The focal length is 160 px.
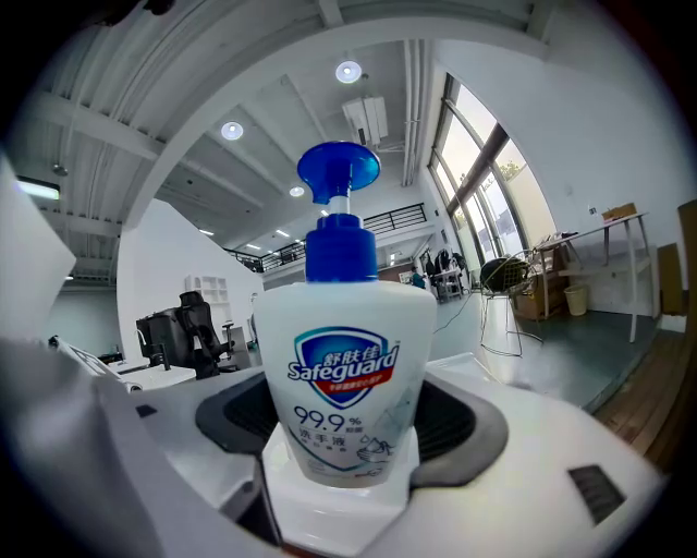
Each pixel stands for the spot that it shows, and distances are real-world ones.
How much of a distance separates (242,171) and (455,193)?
7033mm

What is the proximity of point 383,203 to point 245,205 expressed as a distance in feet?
19.680

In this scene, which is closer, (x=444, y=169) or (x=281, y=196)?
(x=444, y=169)

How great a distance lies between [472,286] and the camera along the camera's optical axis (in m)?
4.164

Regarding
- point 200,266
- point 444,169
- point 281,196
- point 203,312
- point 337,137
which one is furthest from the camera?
point 281,196

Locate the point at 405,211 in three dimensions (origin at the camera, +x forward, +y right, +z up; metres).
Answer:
(5.862, 2.263, 2.915)

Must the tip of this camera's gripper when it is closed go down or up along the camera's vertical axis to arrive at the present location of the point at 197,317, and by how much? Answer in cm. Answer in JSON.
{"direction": "down", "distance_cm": 29.3}

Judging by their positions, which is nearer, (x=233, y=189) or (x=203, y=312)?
(x=203, y=312)

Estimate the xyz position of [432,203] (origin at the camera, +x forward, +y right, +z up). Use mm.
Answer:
(4768, 2842, 2788)

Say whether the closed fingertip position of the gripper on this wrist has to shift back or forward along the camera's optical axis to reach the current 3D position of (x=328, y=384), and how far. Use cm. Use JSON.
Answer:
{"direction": "back", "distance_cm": 4.8}

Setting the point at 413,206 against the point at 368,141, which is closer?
the point at 368,141

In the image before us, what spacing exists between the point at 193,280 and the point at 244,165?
14.858ft

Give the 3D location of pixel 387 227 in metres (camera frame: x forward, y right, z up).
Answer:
(6.035, 1.536, 2.308)

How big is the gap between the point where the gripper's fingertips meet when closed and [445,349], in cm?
170.2

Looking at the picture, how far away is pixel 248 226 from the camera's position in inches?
281.08

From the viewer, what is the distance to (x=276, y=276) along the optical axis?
22.349 feet

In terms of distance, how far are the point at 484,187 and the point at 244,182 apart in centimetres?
764.4

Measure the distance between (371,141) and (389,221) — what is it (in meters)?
2.891

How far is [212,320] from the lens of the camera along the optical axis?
9.972 feet

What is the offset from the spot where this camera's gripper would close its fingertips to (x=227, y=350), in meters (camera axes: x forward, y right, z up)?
(1.612, -1.488, -0.732)

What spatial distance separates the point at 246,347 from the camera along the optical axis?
11.101 ft

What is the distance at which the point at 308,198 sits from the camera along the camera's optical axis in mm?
6683

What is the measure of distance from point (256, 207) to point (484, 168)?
27.000ft

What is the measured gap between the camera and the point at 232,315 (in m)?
3.646

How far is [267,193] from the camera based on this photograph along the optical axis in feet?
20.364

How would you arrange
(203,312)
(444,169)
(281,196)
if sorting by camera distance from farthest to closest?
(281,196) → (444,169) → (203,312)

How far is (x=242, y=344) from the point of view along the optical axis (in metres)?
3.388
